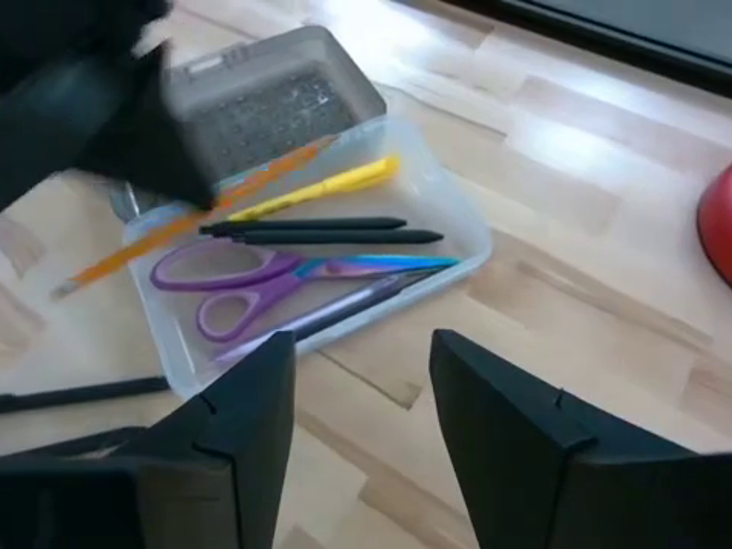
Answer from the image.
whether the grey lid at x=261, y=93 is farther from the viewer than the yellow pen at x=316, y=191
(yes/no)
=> yes
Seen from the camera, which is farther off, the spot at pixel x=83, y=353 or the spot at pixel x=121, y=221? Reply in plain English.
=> Probably the spot at pixel x=121, y=221.
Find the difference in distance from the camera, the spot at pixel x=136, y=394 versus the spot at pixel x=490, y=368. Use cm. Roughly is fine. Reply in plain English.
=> 22 centimetres, approximately.
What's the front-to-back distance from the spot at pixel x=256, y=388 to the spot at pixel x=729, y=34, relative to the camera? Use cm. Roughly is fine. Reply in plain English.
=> The gap is 36 centimetres.
